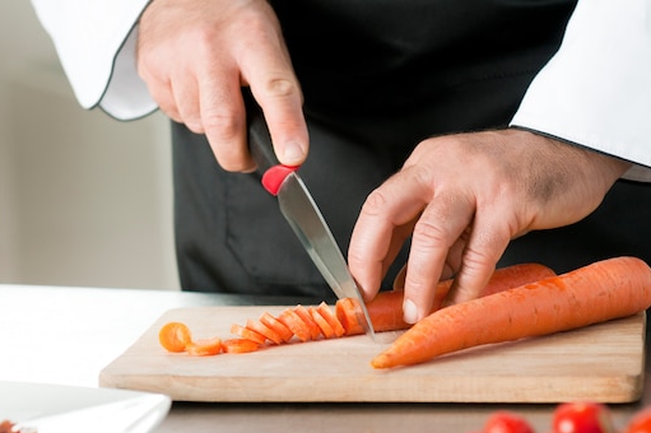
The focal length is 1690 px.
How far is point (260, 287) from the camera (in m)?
1.447
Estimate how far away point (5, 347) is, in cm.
117.7
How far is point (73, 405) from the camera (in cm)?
95.6
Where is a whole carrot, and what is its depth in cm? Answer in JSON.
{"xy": [529, 310], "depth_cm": 109.2}
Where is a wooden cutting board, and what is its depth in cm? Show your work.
Position in the image: (359, 382)
Endpoints: (107, 367), (642, 371)
Size in the image = √((642 − 107)² + (371 − 367)²) = 535 px
True size ≈ 32.7 cm
Depth = focal length × true size / size in the image = 1690 × 32.7 / 535 = 103.3 cm
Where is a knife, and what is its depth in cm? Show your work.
Position in the image: (306, 220)
Endpoints: (250, 126), (375, 340)
Size in the image = √((375 − 250)² + (340 − 126)²) = 248 px
True size ≈ 16.9 cm
Depth = focal length × true size / size in the image = 1690 × 16.9 / 248 = 115.2 cm
